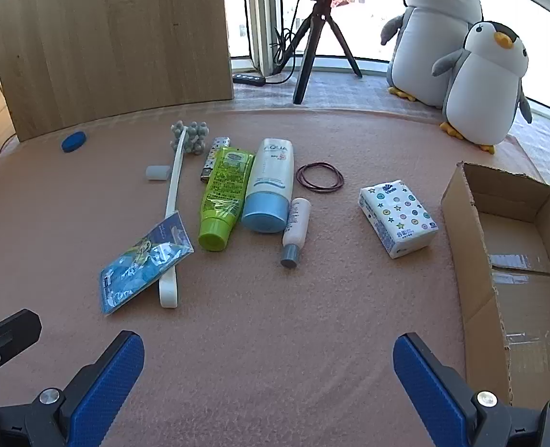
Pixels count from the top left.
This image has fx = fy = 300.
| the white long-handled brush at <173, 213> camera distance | 29 centimetres. |
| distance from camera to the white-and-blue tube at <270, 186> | 30 centimetres. |
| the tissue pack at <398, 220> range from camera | 26 centimetres. |
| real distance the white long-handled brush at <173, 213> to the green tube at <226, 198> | 6 centimetres. |
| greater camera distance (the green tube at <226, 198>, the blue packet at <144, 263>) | The green tube. |
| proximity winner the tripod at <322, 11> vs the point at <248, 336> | The point at <248, 336>. |
